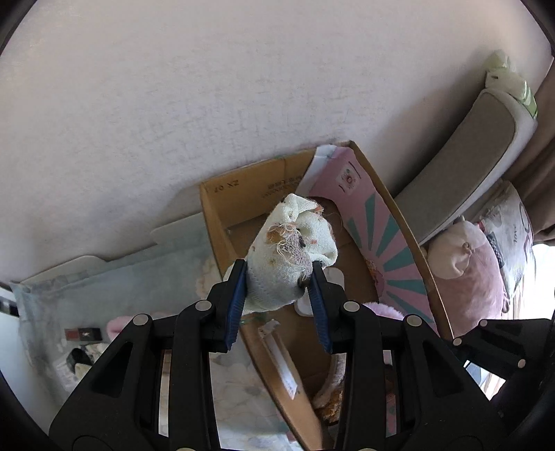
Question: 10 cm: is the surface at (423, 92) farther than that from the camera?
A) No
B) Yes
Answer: B

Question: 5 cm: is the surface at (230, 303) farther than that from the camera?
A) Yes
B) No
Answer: A

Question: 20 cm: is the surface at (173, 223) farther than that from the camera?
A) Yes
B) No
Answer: A

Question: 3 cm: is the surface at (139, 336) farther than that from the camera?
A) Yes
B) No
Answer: A

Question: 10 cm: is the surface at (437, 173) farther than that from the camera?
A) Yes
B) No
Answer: A

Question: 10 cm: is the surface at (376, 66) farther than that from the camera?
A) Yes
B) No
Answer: A

